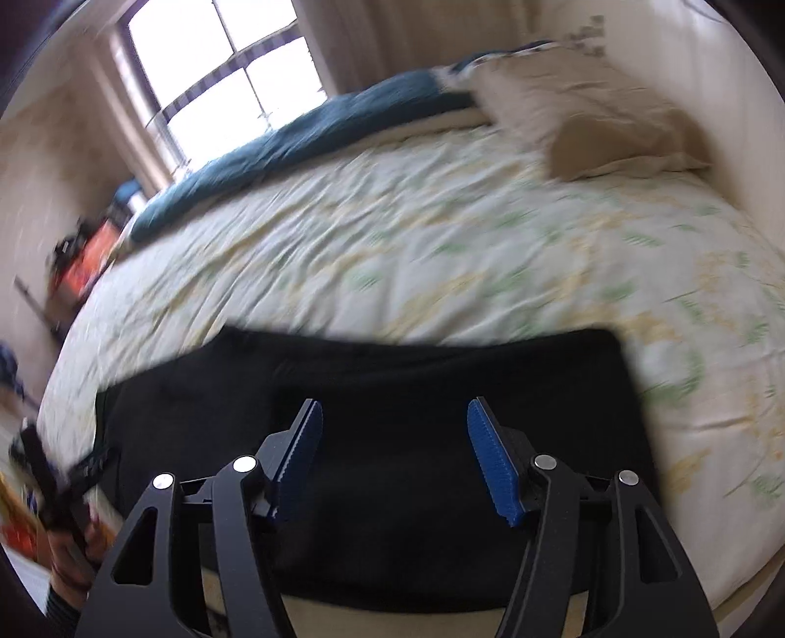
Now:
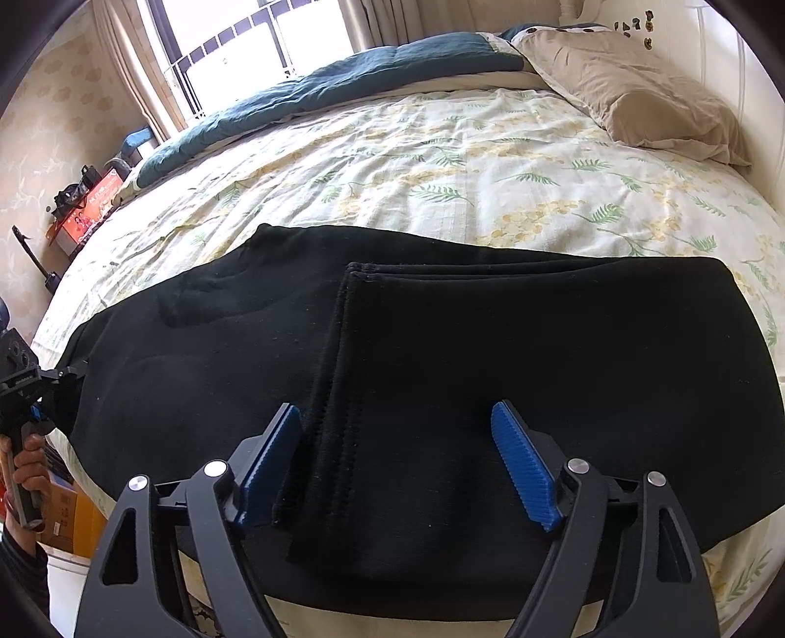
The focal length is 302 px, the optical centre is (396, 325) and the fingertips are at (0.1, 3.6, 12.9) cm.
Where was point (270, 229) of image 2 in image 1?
[231, 330]
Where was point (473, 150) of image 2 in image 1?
[402, 222]
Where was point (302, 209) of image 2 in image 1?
[261, 297]
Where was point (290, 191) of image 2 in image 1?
[254, 274]
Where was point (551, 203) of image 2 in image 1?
[456, 279]
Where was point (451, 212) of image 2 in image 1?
[368, 301]
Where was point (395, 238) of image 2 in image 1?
[310, 343]
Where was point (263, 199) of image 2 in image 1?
[234, 281]
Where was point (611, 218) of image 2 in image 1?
[512, 286]
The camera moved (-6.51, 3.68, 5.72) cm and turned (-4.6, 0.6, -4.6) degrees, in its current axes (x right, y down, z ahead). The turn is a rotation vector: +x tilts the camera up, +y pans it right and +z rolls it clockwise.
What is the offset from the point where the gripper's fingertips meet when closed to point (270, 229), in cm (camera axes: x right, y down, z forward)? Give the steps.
Match in image 1: (231, 330)
Lens distortion: too large to triangulate
Depth ~ 20.2 cm
Right of the camera ~ -9.3 cm
Down from the camera ~ -7.1 cm
Offset = (right, down, depth) - fingertips = (-9.3, -7.1, 20.2) - (0.1, 3.6, 12.9) = (-9.4, -10.7, 7.3) cm
Between the fingers? no
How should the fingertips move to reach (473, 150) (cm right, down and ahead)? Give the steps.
Match in image 1: (402, 222)
Lens distortion: too large to triangulate
Depth ~ 26.8 cm
Right of the camera ~ 8.0 cm
Down from the camera ~ -18.1 cm
Offset = (right, down, depth) - fingertips = (8.0, -18.1, 26.8) - (0.1, 3.6, 12.9) = (7.9, -21.7, 13.9) cm
Between the fingers? no
